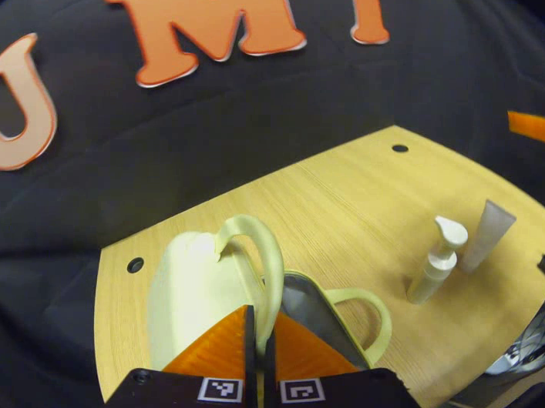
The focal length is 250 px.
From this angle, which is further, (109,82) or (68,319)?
(68,319)

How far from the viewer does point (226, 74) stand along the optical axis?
18.09 inches

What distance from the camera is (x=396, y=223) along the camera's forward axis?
0.521 metres

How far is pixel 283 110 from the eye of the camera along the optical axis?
1.969 feet

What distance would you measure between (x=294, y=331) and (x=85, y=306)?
3.055 ft

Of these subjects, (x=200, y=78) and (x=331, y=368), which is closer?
(x=331, y=368)

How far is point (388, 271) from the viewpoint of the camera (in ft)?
1.406

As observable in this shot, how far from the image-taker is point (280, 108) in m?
0.590

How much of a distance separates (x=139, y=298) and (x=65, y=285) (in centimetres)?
40.1

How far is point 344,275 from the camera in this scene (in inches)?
17.70

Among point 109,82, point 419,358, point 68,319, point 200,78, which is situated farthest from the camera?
point 68,319

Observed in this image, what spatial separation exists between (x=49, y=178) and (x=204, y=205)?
468 millimetres

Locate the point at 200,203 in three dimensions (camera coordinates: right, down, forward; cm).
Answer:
(-21.8, -0.2, 72.2)

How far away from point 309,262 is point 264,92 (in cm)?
45.5

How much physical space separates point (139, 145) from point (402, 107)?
2.836 feet

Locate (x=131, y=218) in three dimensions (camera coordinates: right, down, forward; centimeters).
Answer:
(-40.9, 4.5, 63.3)

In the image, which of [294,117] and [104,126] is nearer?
[104,126]

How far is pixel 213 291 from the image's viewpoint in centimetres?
16.7

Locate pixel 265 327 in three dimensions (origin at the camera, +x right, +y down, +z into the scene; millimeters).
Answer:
(-3, 69, 107)

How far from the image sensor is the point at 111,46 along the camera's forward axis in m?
0.291

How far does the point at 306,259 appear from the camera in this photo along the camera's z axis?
505 mm

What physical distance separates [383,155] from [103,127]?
804 mm

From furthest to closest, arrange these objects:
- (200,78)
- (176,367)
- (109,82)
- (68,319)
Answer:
(68,319) > (200,78) > (109,82) > (176,367)
